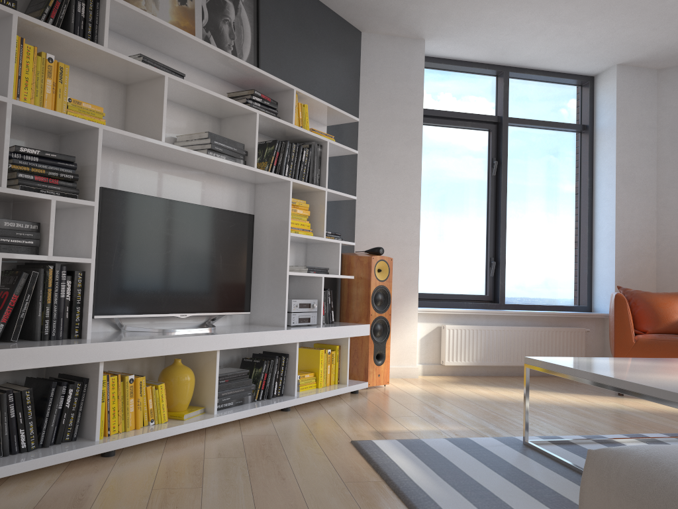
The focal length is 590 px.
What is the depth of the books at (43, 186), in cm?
250.9
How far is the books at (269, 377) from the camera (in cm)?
362.1
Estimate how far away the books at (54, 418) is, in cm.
243.1
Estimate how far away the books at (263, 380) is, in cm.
356.5
